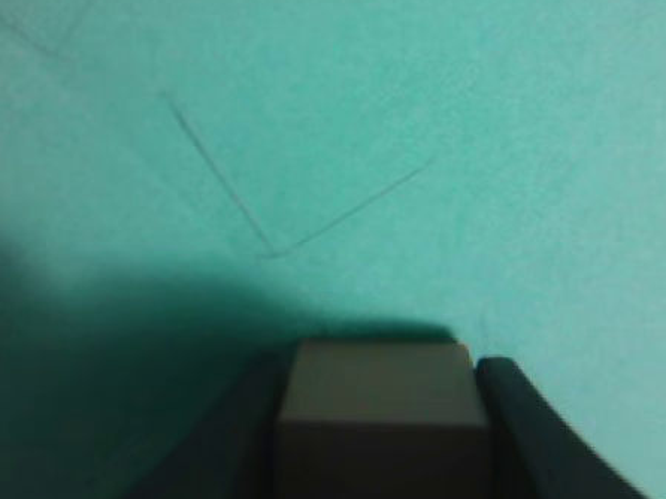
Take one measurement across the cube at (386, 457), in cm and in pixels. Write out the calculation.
Actual size ≈ 2.8 cm
Opposite edges: (275, 457), (490, 457)
Apparent size = 490 - 275 = 215 px
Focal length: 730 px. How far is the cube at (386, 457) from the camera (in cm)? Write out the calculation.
Distance = focal length * actual size / apparent size = 730 * 2.8 / 215 = 9.5 cm
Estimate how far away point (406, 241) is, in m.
0.123
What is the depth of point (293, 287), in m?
0.123
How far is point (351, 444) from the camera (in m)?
0.098
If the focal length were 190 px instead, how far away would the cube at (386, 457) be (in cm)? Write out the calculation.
Distance = focal length * actual size / apparent size = 190 * 2.8 / 215 = 2.5 cm
